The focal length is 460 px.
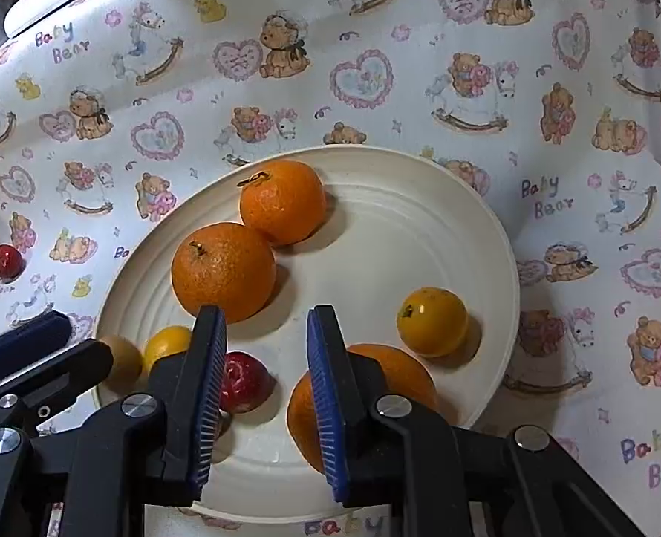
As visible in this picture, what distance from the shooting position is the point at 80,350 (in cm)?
15.0

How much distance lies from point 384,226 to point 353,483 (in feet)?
0.547

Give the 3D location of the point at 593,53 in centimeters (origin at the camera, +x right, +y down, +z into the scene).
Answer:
(16.2, -11.8, 21.7)

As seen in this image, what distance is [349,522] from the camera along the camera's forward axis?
0.152 meters

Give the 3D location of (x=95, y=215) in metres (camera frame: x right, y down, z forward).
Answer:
(-0.169, -0.035, 0.296)

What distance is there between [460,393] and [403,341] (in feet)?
0.101

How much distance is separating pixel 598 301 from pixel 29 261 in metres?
0.379

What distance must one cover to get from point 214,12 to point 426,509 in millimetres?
240

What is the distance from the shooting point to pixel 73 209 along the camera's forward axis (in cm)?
29.7

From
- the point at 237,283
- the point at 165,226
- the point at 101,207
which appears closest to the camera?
the point at 237,283

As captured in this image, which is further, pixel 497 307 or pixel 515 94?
pixel 515 94

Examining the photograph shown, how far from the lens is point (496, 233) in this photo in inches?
7.31

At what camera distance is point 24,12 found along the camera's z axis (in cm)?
22.5

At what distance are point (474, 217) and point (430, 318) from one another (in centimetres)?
5.9

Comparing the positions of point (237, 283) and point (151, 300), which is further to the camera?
point (151, 300)

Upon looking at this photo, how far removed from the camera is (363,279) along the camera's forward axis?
8.45 inches

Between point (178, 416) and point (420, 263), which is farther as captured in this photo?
point (420, 263)

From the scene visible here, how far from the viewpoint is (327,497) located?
0.149m

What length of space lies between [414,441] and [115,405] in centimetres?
5.6

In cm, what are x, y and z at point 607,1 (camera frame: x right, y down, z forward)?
(17.3, -14.7, 20.1)

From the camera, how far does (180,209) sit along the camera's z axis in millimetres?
250

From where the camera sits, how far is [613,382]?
0.542 feet

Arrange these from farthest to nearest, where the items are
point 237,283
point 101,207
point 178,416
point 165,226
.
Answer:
point 101,207 → point 165,226 → point 237,283 → point 178,416
